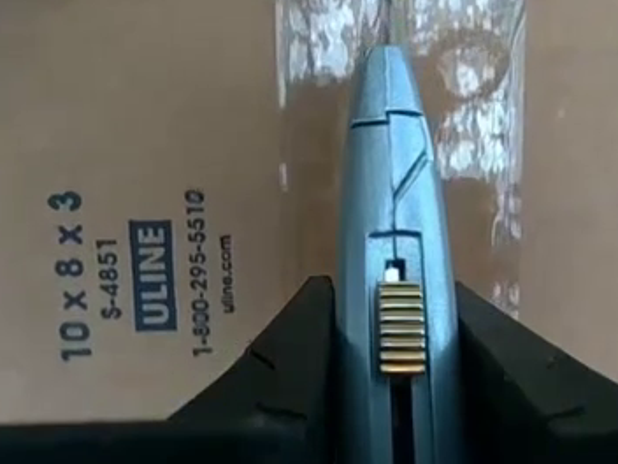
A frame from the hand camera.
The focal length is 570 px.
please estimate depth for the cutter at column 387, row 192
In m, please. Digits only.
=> 0.089
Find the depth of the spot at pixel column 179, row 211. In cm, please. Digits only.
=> 12.4
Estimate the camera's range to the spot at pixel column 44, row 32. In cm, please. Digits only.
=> 11.8
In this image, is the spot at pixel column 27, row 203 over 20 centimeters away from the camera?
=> No
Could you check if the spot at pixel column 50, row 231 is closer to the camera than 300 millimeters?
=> Yes
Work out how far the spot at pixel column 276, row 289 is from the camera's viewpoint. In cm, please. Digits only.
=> 12.7
